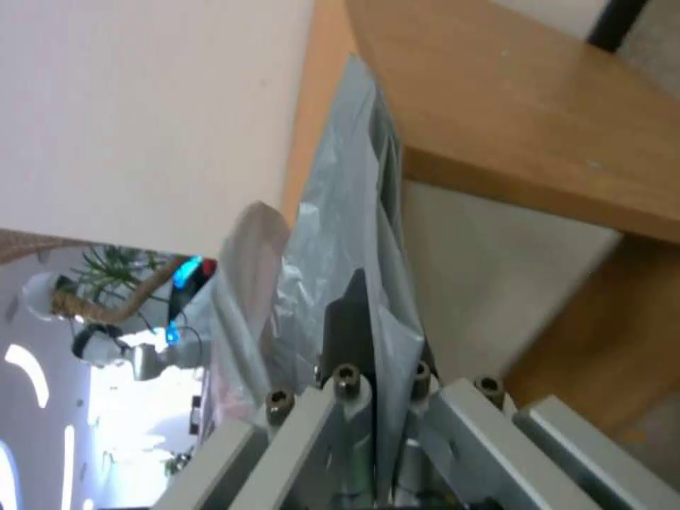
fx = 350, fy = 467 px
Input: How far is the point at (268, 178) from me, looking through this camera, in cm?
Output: Around 56.7 centimeters.
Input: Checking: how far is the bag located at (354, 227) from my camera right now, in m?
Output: Estimated at 0.132 meters.
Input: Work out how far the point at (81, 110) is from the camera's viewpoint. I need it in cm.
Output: Roughly 46.1 centimeters from the viewpoint.
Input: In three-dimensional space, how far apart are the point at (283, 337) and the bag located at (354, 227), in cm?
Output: Straight line: 5.4 centimeters.
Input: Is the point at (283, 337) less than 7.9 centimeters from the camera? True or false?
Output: False
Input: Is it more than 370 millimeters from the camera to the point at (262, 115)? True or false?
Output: True
